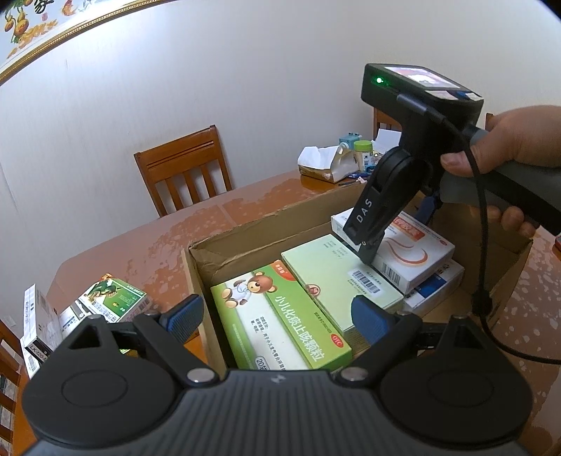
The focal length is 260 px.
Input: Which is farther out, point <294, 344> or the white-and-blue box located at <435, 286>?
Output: white-and-blue box located at <435, 286>
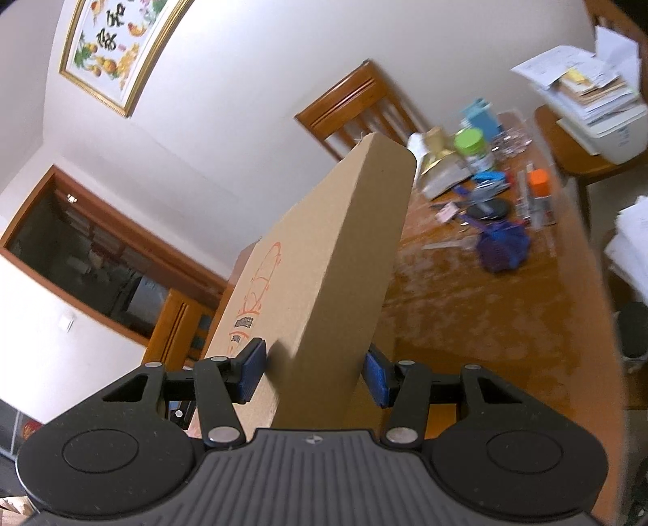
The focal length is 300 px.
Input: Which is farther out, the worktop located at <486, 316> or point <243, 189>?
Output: point <243, 189>
